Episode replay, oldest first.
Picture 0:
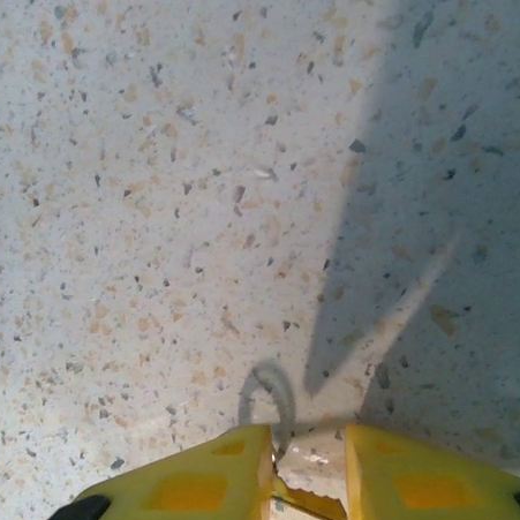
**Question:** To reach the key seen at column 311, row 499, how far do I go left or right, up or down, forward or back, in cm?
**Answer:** Right: 0.1 centimetres / down: 1.6 centimetres / forward: 0.0 centimetres.

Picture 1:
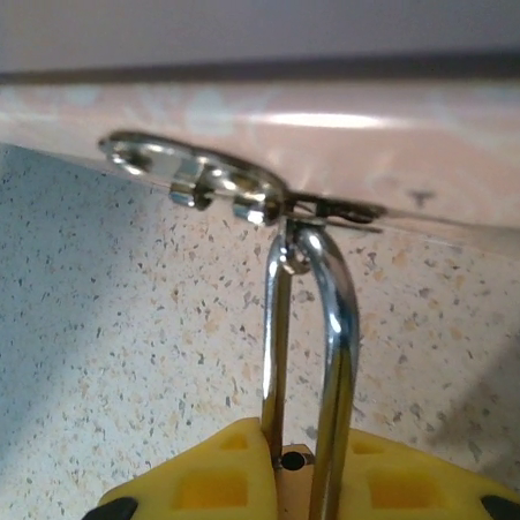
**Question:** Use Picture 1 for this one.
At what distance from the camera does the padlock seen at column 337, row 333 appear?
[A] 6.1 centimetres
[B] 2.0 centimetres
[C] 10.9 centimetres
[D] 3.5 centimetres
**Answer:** A

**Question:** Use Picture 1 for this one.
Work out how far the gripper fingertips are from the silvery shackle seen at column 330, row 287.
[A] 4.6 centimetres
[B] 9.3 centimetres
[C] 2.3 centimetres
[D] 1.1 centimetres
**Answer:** A

